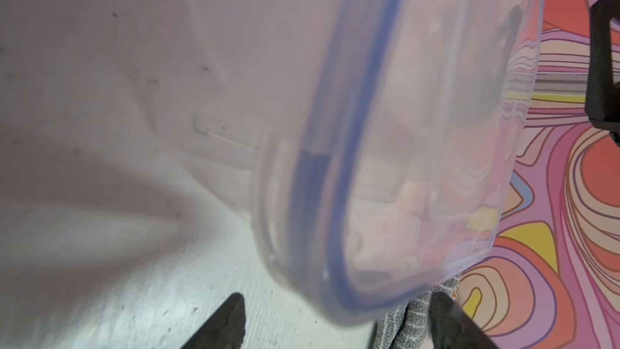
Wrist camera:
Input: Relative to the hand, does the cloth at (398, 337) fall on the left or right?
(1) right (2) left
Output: 1
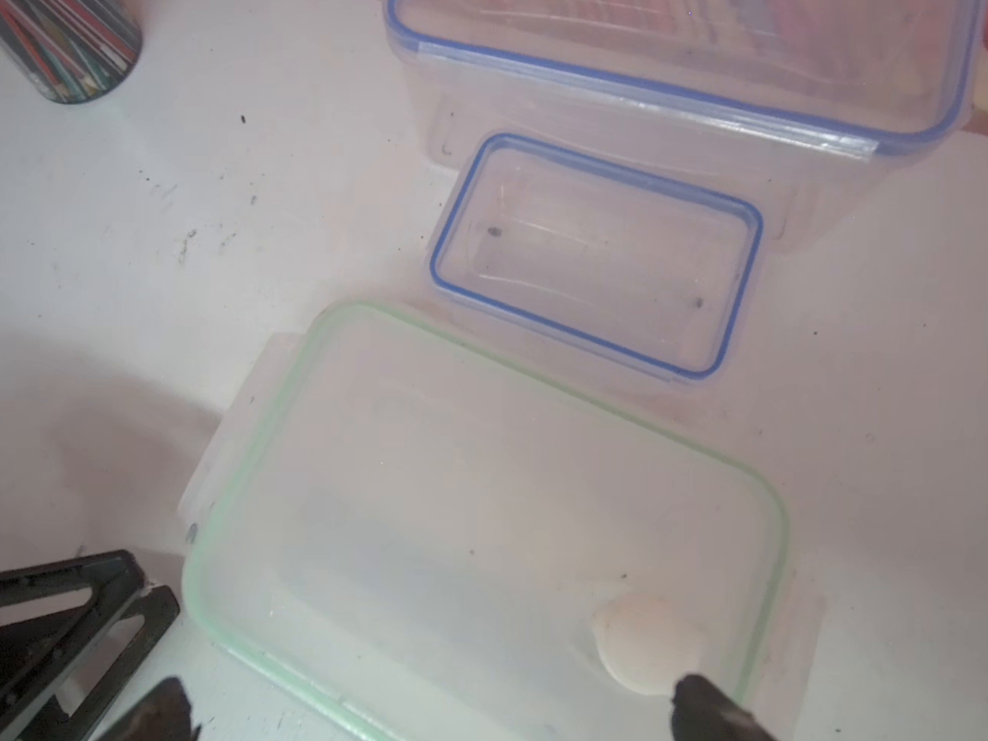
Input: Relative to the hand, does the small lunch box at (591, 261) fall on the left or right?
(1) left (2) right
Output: 2
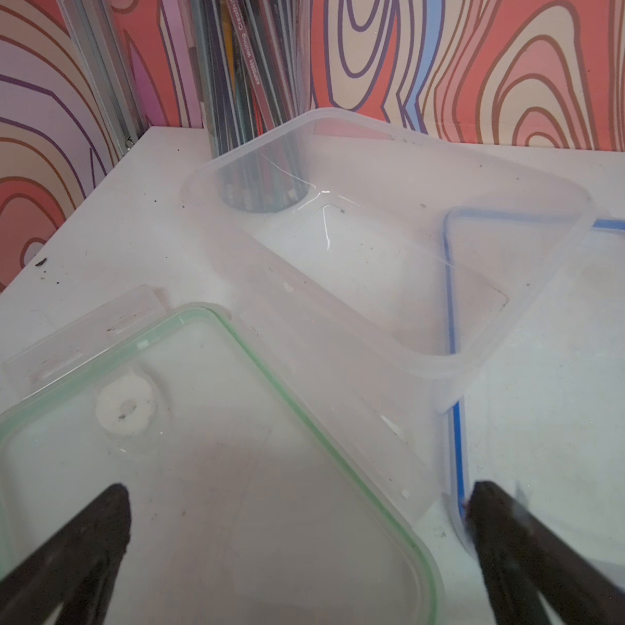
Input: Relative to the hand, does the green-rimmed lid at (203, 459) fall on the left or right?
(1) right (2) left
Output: 2
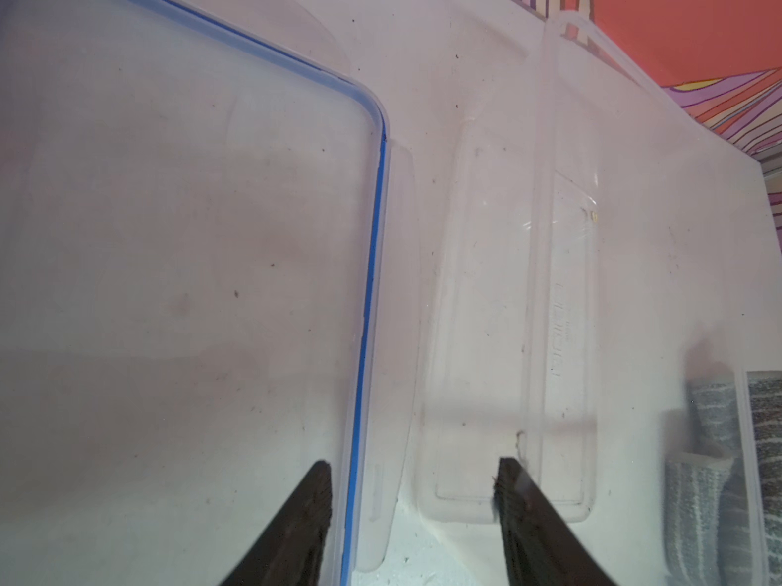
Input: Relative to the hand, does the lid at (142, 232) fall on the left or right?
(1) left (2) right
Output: 1
